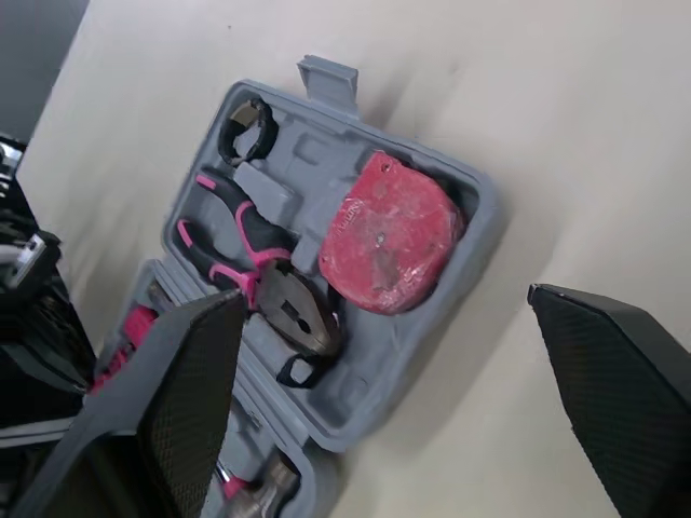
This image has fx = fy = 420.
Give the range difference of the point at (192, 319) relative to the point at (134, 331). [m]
Roughly -0.21m
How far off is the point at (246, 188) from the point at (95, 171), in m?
Roughly 0.34m
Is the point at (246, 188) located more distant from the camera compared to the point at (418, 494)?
Yes
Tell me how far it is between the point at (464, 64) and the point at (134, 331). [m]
Roughly 0.26m
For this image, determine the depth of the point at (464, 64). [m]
Roughly 0.19m
